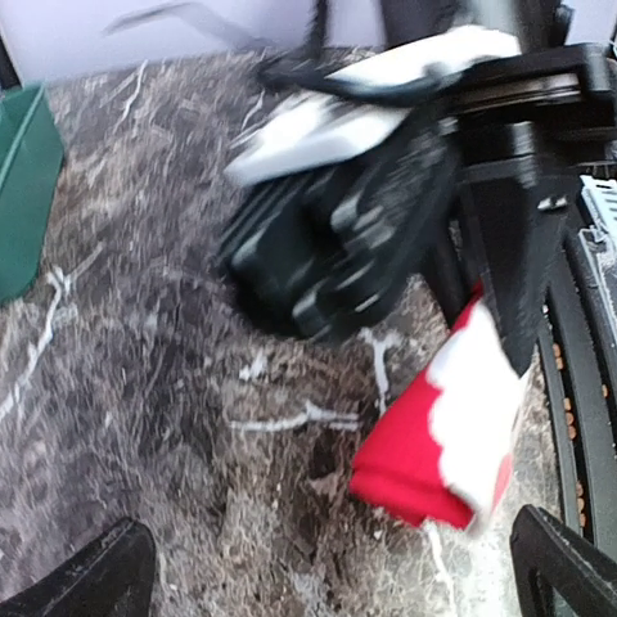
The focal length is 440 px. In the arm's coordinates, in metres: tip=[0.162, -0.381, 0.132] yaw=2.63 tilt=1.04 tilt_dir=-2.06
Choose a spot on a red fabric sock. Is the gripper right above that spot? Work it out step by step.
Red fabric sock: pixel (399, 476)
Spot straight below the gripper: (344, 564)
Error right in the picture ≈ 0.017 m
Error up in the picture ≈ 0.019 m
Picture right, in the arm's axes = (cos(yaw), sin(yaw)) = (cos(2.63), sin(2.63)) = (-0.872, 0.490)
Picture up, in the arm's axes = (-sin(yaw), cos(yaw)) = (-0.490, -0.872)
Move = error right · picture right + error up · picture up = 0.017 · (-0.872, 0.490) + 0.019 · (-0.490, -0.872) = (-0.024, -0.008) m
Target = tip + move = (0.162, -0.381) + (-0.024, -0.008) = (0.138, -0.389) m
Length of the move = √((-0.024)² + (-0.008)²) = 0.025 m
Lined up (within 0.02 m)? 0.025 ≥ 0.02, so no
